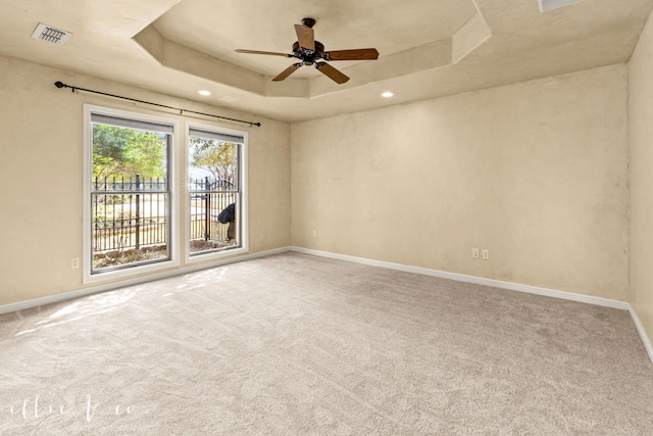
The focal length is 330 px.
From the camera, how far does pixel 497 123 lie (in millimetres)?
3973

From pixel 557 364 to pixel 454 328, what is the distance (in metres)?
0.75

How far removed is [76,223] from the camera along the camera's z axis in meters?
3.62

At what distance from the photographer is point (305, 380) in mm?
2031

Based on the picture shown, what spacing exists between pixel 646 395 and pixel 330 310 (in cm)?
222

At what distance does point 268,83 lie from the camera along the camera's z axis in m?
4.41

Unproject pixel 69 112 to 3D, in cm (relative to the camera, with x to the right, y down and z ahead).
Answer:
(-274, -112, 352)

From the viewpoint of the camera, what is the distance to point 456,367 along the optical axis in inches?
86.1

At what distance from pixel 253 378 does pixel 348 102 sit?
384 centimetres

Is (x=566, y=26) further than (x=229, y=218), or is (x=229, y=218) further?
(x=229, y=218)

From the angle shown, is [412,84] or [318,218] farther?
[318,218]

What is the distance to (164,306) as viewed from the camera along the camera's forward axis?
130 inches

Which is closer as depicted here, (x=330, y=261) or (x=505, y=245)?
(x=505, y=245)

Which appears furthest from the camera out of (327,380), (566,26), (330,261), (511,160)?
(330,261)

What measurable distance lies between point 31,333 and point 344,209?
4101 millimetres

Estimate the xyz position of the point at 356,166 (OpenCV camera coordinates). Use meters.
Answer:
(0.49, -0.83, 5.36)

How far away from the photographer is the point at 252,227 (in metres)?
5.60

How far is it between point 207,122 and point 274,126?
136cm

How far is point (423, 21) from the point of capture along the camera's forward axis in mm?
3006

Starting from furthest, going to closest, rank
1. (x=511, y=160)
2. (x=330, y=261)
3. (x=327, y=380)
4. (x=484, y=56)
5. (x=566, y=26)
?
(x=330, y=261) > (x=511, y=160) > (x=484, y=56) > (x=566, y=26) > (x=327, y=380)

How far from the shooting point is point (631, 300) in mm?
3170

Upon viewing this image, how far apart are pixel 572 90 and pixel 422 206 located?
2084 mm

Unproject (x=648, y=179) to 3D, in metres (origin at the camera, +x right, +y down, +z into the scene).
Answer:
(2.36, -0.28, 2.42)
